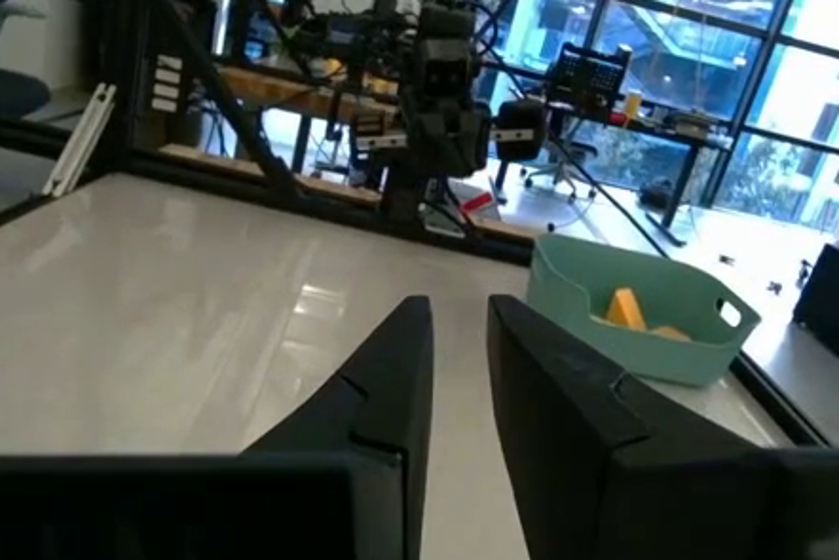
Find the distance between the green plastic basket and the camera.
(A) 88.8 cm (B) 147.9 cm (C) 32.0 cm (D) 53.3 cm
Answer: D
